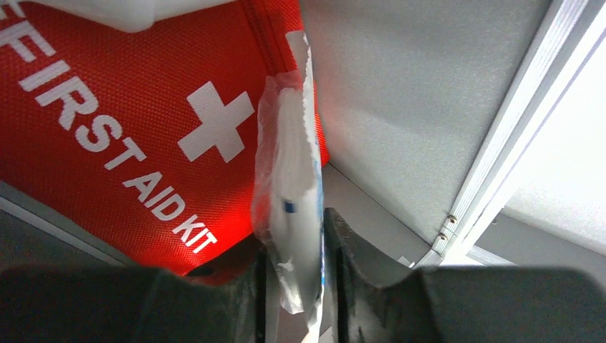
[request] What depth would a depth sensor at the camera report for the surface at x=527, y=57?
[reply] 3.2 inches.
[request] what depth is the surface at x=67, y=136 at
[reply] 3.6 inches.
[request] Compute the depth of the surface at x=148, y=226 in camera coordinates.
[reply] 5.1 inches.
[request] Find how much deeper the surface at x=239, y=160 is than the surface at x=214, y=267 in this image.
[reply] 2.6 inches.
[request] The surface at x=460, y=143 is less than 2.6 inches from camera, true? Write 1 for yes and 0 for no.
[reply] 0
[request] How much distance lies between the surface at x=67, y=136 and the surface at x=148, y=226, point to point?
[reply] 1.9 inches.
